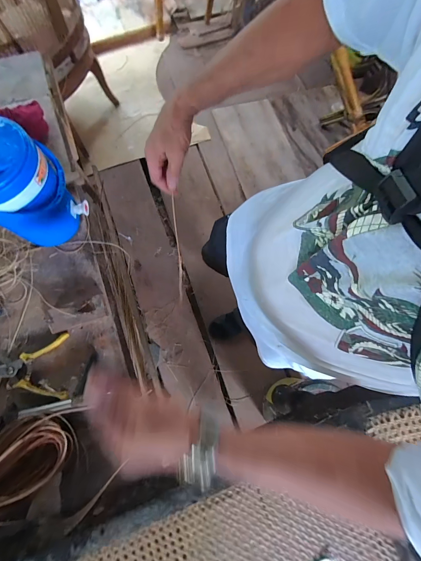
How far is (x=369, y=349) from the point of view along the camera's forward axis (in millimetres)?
280

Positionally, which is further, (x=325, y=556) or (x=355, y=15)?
(x=325, y=556)

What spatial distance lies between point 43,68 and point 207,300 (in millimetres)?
1122

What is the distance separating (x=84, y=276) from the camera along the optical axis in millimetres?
627

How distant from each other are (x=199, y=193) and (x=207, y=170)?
6.45 inches

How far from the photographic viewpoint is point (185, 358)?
4.051 ft

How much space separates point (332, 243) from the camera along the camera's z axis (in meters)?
0.247

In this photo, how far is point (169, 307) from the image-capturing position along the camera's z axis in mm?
1269

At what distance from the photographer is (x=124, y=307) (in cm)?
124.5

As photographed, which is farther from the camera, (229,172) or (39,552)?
(229,172)

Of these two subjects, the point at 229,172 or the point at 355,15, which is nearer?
the point at 355,15

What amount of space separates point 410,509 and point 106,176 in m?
1.561

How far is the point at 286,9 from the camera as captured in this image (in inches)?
11.99

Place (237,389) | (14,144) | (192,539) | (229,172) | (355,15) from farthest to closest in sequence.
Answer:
(229,172)
(237,389)
(192,539)
(14,144)
(355,15)

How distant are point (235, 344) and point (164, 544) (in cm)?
89.7

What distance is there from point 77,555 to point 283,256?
22.28 inches

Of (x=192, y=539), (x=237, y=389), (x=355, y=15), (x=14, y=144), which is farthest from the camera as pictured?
(x=237, y=389)

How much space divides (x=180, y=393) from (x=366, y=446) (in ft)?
3.128

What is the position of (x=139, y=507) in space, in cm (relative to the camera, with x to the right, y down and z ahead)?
(-12.7, 38.8, 46.9)

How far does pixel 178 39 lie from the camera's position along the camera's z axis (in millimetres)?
1530

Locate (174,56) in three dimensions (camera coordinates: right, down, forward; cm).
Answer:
(-22.7, -139.1, 150.2)

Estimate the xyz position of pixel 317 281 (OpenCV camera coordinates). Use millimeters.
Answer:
(113, -1, 292)

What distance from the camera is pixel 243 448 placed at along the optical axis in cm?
30.3
